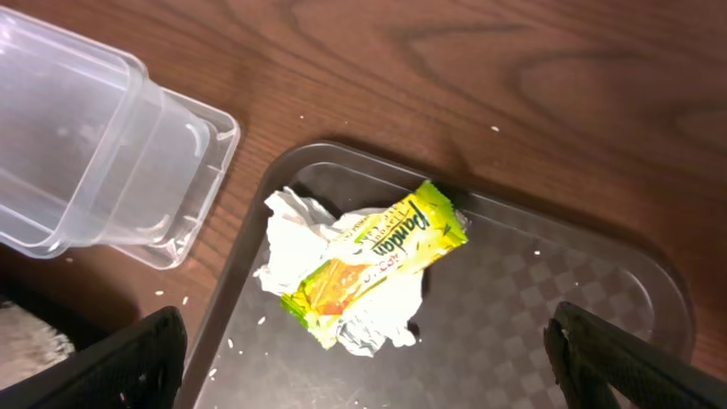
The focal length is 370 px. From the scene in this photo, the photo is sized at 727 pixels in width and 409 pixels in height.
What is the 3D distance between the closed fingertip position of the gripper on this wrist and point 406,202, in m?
0.141

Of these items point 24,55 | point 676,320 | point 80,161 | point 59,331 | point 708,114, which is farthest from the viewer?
point 24,55

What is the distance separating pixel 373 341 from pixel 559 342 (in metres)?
0.189

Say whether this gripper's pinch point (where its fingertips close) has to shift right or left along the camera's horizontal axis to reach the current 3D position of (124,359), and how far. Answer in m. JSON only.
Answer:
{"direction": "left", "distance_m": 0.047}

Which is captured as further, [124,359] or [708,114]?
[708,114]

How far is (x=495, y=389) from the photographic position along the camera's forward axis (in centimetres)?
24.6

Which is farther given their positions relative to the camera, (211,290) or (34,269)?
(34,269)

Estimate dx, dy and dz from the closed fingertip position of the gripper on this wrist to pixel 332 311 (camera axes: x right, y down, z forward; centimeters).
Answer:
(-1.9, 4.1, 16.1)

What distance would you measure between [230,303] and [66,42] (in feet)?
0.700

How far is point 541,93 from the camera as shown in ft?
0.905

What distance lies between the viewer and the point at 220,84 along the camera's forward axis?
32.6cm

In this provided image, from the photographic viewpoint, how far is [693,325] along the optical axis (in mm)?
234

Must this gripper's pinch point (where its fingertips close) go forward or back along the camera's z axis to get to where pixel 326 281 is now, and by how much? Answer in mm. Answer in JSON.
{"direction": "forward", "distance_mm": 155}

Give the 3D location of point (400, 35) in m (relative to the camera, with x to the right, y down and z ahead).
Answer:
(0.033, -0.138, 0.304)

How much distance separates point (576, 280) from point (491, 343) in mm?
72

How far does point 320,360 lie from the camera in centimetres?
26.8

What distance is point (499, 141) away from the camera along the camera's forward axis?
275mm

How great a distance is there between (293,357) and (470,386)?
0.127 meters

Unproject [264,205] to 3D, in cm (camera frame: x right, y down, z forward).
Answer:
(-7.6, 0.2, 29.2)

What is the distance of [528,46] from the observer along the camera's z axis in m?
0.284

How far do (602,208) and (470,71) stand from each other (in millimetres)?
139

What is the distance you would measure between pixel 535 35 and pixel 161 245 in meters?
0.345

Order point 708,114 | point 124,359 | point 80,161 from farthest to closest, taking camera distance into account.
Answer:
1. point 80,161
2. point 708,114
3. point 124,359

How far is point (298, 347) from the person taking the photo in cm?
27.3

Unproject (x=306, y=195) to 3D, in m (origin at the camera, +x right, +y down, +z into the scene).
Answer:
(-0.043, -0.005, 0.292)

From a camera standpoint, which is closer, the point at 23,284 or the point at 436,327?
the point at 436,327

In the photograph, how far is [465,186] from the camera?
27.1cm
